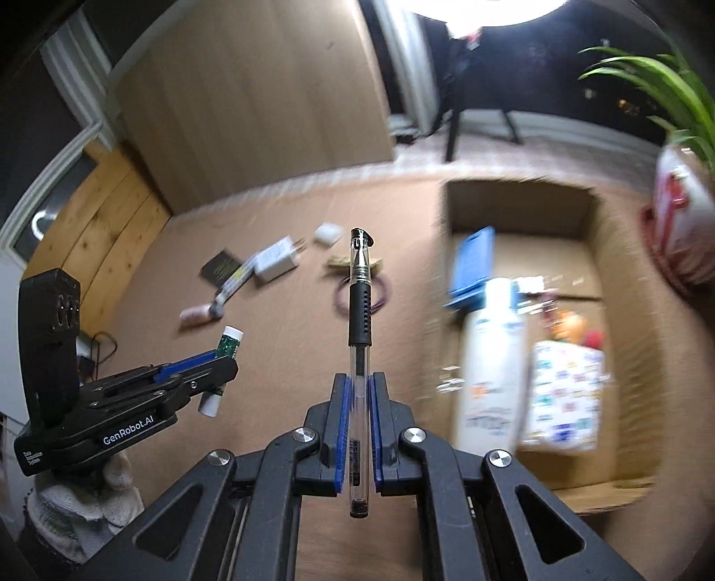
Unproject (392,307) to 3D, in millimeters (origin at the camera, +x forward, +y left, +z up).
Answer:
(250, -30, 2)

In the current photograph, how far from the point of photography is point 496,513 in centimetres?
4.9

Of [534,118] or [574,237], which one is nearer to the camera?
[574,237]

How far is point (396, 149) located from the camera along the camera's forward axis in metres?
0.399

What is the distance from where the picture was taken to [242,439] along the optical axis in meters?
0.225

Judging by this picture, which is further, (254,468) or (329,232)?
(329,232)

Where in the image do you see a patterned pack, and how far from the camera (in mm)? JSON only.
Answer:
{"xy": [565, 398], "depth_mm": 134}

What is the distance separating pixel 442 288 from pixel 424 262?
0.079m

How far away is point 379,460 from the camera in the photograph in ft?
0.235

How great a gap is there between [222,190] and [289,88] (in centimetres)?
26.3

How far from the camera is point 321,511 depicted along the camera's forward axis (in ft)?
0.575

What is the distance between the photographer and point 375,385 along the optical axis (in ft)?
0.358

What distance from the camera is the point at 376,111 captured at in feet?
1.044

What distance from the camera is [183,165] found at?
1.439ft

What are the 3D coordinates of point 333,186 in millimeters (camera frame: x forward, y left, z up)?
(378, 37, 182)

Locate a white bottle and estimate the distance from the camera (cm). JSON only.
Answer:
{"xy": [492, 358], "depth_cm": 16.7}

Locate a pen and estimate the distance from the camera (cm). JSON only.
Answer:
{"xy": [360, 340], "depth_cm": 11.3}

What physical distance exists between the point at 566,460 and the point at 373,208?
0.330m

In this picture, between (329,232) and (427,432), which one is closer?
(427,432)

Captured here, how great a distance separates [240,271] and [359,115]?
0.278 meters
